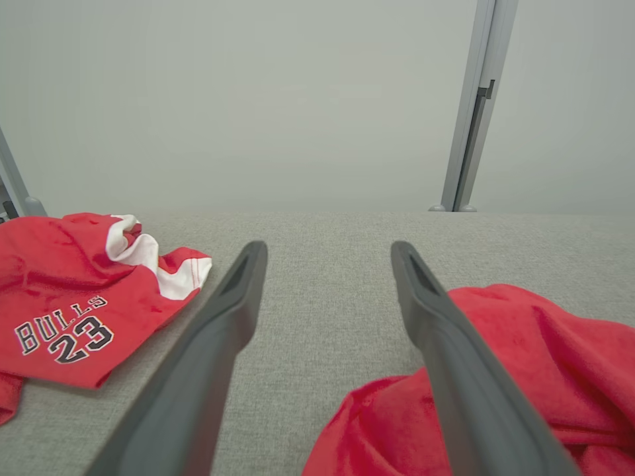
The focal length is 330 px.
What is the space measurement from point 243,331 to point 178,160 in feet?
2.360

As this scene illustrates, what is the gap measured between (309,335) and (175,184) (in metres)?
0.628

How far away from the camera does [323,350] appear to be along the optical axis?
22.5 cm

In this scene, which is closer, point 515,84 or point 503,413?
point 503,413

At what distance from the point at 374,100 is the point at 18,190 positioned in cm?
87.9

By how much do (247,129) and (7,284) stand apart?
0.502 m

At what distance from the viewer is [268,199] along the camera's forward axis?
0.743 m

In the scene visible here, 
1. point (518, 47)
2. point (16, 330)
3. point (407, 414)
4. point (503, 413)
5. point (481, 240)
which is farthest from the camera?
point (518, 47)

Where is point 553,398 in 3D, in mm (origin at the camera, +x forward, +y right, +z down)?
(148, 115, 79)

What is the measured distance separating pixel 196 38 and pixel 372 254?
0.540 metres

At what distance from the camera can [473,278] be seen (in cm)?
28.2

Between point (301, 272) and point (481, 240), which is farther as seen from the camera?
point (481, 240)

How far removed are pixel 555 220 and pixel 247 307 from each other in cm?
45.3

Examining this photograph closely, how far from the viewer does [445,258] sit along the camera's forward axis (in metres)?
0.312

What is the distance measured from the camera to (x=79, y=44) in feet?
1.994

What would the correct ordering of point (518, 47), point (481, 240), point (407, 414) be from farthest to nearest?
point (518, 47) > point (481, 240) > point (407, 414)

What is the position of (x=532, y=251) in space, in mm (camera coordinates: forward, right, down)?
(319, 223, 14)

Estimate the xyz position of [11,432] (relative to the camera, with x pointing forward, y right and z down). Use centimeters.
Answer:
(18.7, -17.6, 11.2)

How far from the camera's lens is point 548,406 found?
147 mm

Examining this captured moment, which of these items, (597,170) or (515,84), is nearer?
(515,84)

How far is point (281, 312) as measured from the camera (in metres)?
0.256

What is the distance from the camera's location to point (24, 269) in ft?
0.813

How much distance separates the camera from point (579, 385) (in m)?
0.150
